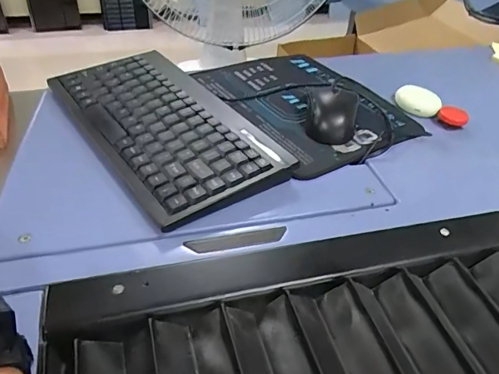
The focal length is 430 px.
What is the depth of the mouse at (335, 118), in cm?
50.1
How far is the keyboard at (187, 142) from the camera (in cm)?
46.1
